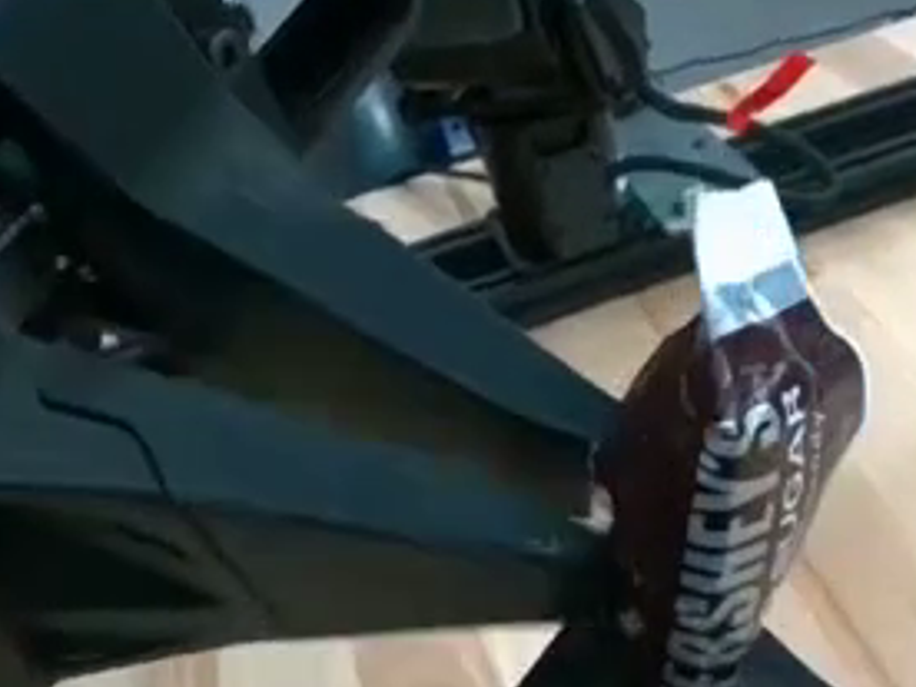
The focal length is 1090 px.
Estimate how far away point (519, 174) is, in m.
0.43
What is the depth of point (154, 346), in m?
0.12
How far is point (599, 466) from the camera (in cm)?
9.3
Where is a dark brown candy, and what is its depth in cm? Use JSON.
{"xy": [745, 403], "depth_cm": 7.7}
